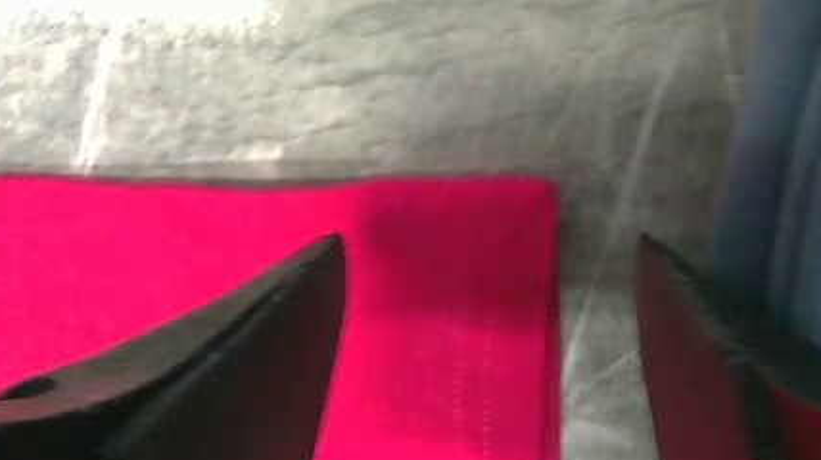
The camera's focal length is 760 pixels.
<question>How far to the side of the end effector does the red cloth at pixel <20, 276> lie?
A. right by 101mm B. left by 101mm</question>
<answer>B</answer>
